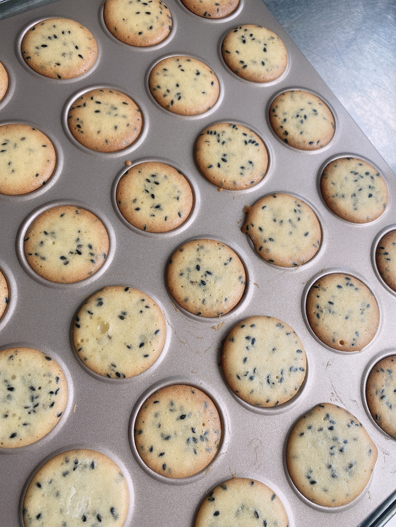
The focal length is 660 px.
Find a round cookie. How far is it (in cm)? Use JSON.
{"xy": [330, 455], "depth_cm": 29.2}
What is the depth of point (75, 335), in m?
0.292
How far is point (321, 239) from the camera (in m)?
0.331
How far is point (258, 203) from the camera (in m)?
0.329
